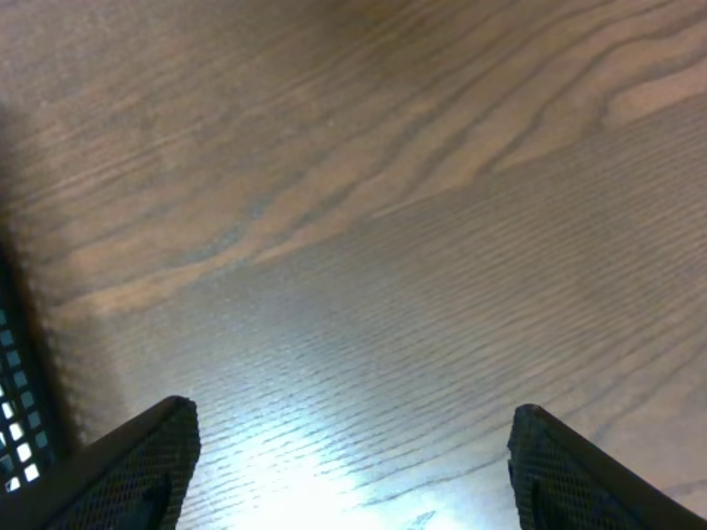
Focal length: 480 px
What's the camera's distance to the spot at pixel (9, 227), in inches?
11.3 in
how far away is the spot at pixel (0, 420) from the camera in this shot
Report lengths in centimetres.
24.1 cm
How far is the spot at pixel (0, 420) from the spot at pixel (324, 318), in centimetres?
17.6 cm
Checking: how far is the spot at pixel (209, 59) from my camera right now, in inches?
11.0 in
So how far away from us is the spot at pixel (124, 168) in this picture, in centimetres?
28.4 cm
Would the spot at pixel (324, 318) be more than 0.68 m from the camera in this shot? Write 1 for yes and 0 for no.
0
